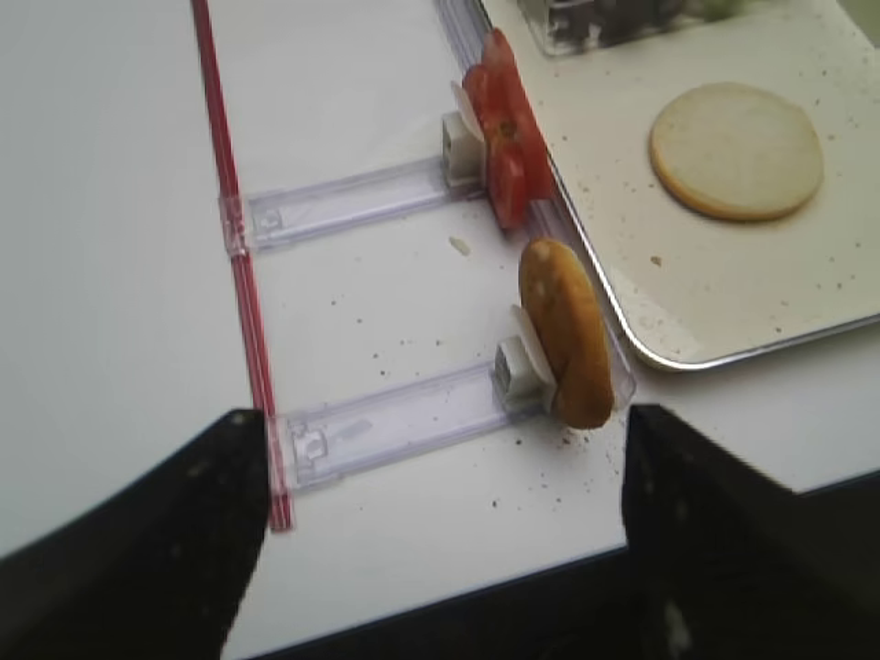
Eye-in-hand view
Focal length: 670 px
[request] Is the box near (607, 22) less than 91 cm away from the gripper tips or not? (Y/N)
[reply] Y
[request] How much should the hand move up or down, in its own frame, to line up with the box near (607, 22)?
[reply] up: 7.6 cm
